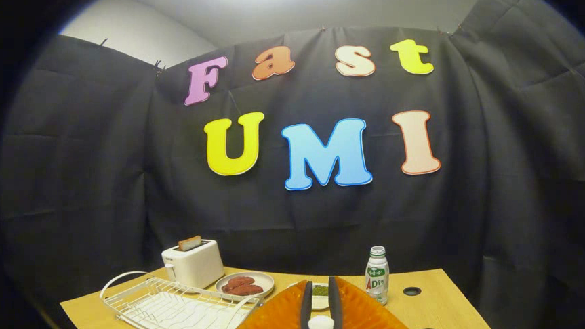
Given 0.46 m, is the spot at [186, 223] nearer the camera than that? No.
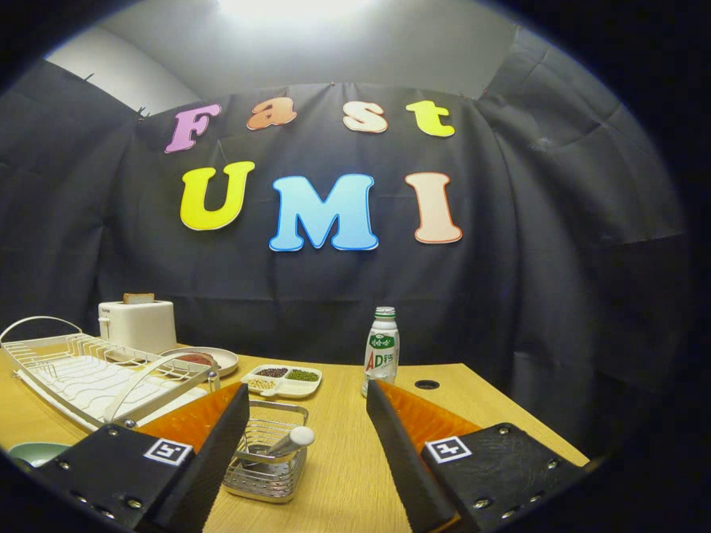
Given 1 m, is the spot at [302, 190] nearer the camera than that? Yes.
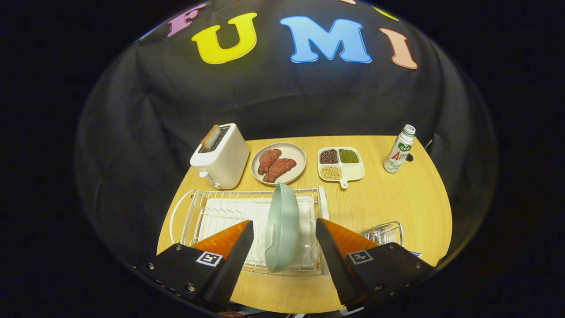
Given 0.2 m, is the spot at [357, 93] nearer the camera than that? No.
